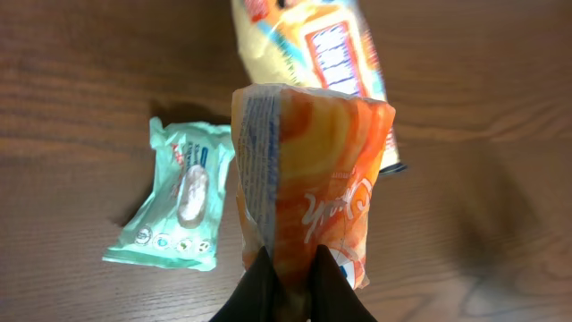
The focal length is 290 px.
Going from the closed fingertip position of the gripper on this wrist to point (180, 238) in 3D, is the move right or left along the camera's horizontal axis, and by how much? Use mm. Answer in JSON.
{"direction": "left", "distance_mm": 78}

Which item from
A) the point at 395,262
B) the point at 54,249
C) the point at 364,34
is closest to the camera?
the point at 54,249

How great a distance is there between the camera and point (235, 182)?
262 mm

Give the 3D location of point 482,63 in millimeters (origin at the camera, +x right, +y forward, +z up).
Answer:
(267, 395, 135)

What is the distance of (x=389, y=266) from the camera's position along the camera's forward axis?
0.325 meters

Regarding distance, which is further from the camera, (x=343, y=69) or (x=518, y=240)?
(x=518, y=240)

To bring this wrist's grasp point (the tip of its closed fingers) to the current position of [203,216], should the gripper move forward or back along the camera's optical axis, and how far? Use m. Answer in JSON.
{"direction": "forward", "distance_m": 0.124}

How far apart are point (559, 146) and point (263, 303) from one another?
1.933ft

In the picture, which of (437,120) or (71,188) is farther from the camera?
(437,120)

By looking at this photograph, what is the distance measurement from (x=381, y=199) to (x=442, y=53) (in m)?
0.208

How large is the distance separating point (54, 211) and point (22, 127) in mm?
64

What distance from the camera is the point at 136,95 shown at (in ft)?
0.768

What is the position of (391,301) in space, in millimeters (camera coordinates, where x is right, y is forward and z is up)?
(117, 325, -158)

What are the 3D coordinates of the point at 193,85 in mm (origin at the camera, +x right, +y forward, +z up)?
(-82, 251, 66)

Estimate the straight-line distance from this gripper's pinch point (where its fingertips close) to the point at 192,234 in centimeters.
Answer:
14.1

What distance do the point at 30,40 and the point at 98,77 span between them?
0.048 metres

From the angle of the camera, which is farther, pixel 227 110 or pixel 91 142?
pixel 227 110

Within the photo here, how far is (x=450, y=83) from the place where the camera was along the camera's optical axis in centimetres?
37.1

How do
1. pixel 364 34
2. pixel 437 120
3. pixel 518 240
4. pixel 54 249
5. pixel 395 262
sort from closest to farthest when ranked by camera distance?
pixel 54 249 → pixel 364 34 → pixel 395 262 → pixel 437 120 → pixel 518 240

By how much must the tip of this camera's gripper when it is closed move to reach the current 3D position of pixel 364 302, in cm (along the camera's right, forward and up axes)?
(8.3, 21.8, -12.0)

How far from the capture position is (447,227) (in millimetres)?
360

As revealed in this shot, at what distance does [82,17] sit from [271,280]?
0.833 feet

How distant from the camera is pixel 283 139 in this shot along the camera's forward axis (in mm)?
68

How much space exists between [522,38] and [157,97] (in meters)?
0.515

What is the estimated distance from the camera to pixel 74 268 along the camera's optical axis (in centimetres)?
21.7

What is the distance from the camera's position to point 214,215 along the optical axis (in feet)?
0.741

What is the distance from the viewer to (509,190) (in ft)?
1.338
